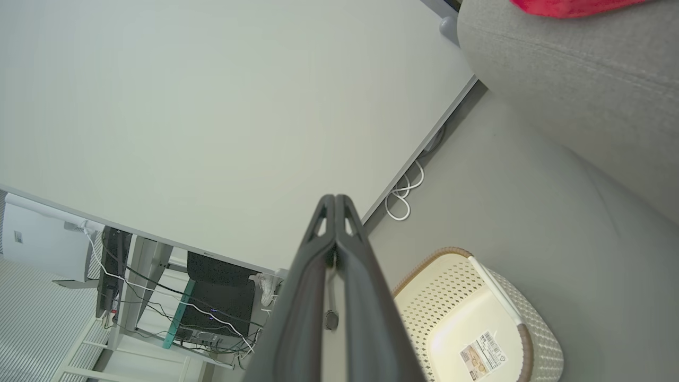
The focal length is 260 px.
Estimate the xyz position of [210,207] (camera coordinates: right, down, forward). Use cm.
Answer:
(-39.5, 5.5, 80.6)

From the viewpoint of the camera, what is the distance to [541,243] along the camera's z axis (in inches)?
18.01

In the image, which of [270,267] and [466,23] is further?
[270,267]

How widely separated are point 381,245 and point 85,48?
932 mm

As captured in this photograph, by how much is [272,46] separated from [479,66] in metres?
0.444

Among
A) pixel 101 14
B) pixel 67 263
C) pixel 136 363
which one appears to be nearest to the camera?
pixel 101 14

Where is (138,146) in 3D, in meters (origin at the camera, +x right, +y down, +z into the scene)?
(-0.527, -0.114, 0.676)

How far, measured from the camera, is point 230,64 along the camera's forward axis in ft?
1.960

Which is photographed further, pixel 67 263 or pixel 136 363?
pixel 136 363

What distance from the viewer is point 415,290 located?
512 millimetres

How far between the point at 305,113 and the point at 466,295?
1.846 feet

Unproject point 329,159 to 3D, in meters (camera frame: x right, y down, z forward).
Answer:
(-0.021, -0.088, 0.760)

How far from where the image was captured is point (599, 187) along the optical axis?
16.09 inches

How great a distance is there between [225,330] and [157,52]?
173.0cm

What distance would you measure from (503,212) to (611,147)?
14.56 inches

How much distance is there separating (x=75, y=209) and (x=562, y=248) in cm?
125.5

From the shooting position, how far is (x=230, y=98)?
25.16 inches

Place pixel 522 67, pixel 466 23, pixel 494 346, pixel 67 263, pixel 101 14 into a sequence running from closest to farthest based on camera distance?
1. pixel 522 67
2. pixel 466 23
3. pixel 494 346
4. pixel 101 14
5. pixel 67 263

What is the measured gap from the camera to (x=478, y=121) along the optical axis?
705mm

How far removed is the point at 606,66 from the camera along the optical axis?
166mm

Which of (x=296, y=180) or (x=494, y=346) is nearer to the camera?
(x=494, y=346)

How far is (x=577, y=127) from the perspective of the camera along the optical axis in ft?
0.763

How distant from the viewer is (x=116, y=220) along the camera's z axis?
79.6cm
